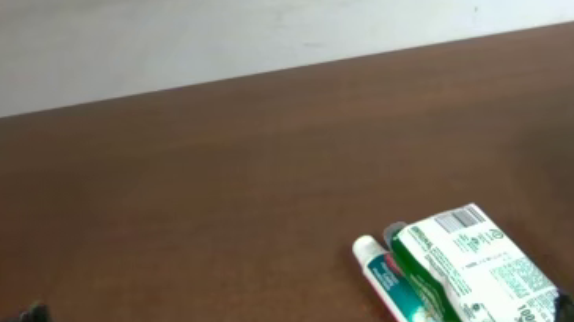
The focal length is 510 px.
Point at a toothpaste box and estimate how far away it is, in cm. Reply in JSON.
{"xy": [485, 289], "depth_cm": 24.2}
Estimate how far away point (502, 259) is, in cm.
25.6
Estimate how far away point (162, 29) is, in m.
0.608
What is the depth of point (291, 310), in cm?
31.3
